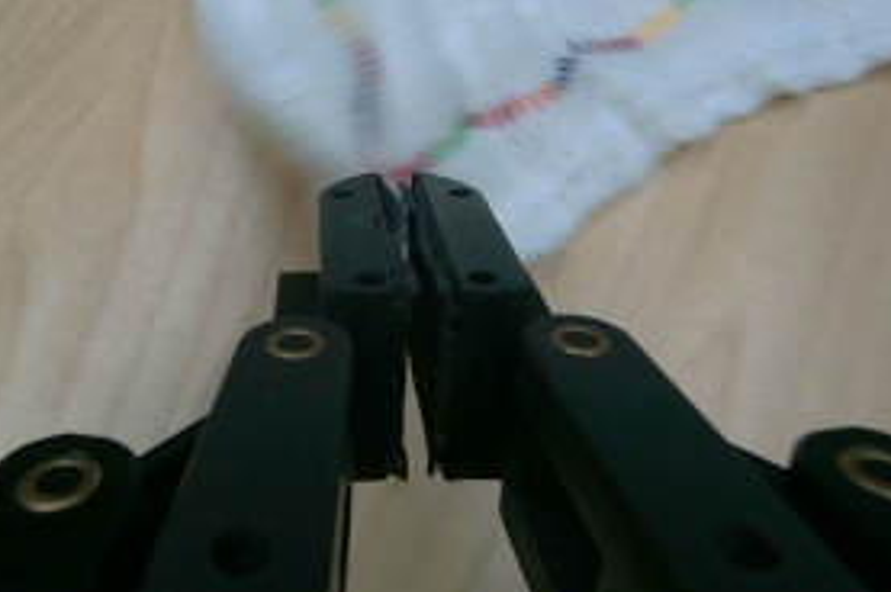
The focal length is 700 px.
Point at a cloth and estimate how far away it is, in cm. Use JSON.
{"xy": [496, 27], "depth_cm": 14.2}
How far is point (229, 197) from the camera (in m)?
0.14
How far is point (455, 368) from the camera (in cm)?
8.3
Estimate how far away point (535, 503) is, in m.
0.08
